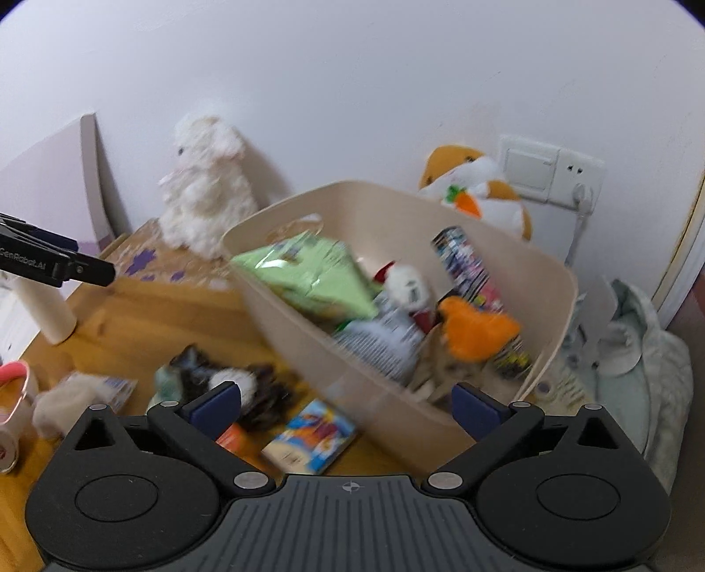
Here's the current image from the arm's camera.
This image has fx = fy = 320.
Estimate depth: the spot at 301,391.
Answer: 31.4cm.
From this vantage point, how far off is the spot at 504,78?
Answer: 32.7cm.
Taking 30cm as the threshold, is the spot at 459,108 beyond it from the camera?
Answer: Yes.
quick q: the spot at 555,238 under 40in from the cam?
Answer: Yes.
